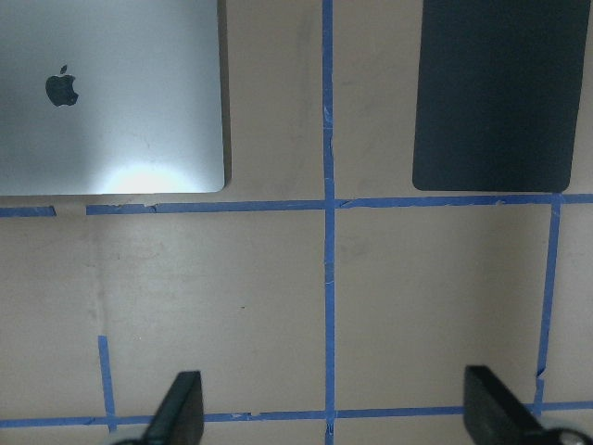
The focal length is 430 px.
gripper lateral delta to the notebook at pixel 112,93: 0.192 meters to the left
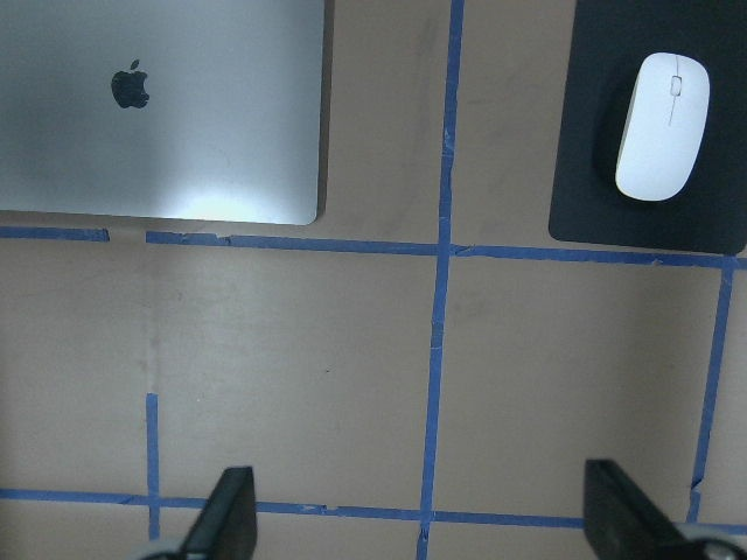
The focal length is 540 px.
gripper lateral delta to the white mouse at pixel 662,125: 0.205 meters to the right
